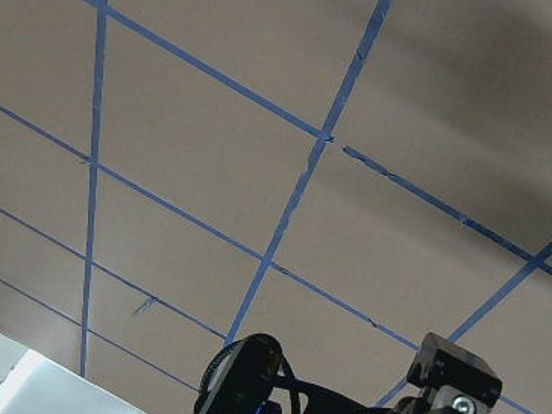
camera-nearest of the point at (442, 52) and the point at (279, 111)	point at (442, 52)
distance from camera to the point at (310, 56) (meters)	0.624
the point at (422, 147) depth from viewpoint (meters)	0.634
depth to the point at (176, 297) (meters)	1.042
